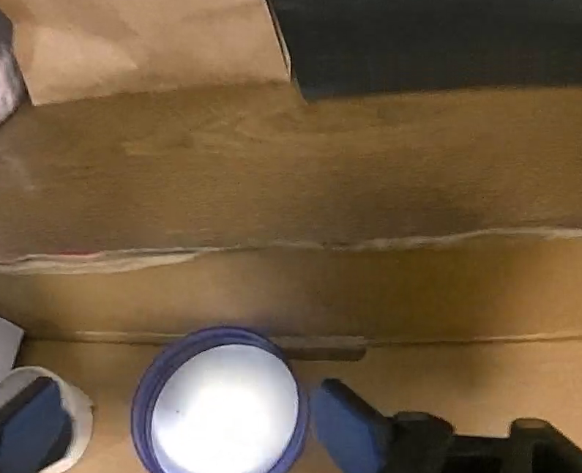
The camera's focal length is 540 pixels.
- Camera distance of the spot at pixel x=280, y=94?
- 307 mm.
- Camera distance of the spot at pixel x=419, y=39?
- 260 mm.
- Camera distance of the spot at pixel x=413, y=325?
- 191 mm.
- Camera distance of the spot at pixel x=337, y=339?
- 206 mm.
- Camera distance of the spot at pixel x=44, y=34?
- 332 mm.
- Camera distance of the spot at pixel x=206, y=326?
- 212 mm.
